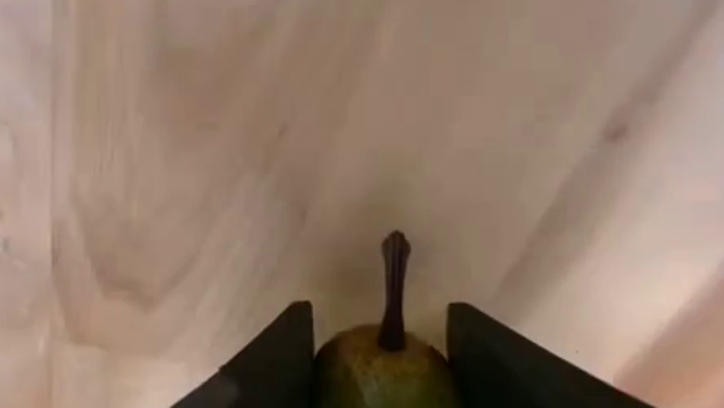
<question>Which object has the greater depth, the spot at pixel 535,255 or the spot at pixel 700,346?</question>
<answer>the spot at pixel 700,346</answer>
<question>How far is the spot at pixel 325,85 from where the picture was taken in inches?</question>
<answer>3.5 inches</answer>
<question>i need the depth for the spot at pixel 418,85
In inches, please.</question>
<answer>3.5 inches</answer>
<question>What distance separates the spot at pixel 292,133 from the camera in inches?</question>
<answer>3.6 inches</answer>
<question>how far between the spot at pixel 325,85 and the spot at pixel 292,133
In inches, please.</question>
<answer>0.4 inches</answer>
<question>What distance separates the spot at pixel 700,346 from the spot at pixel 535,255 in inches?</question>
<answer>2.4 inches</answer>
<question>Looking at this photo, what's the depth of the spot at pixel 163,201 in inches?</question>
<answer>3.8 inches</answer>
